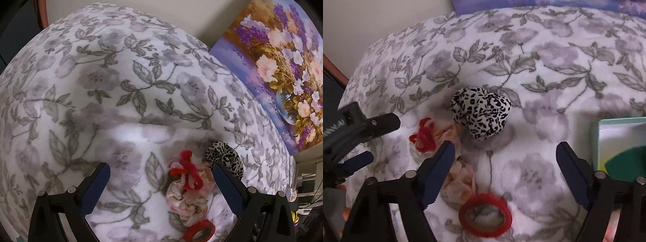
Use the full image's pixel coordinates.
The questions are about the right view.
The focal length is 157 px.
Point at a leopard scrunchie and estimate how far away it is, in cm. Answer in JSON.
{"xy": [482, 115], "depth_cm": 15.6}
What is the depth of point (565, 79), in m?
0.198
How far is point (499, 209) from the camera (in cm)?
14.2
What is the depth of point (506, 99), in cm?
17.8
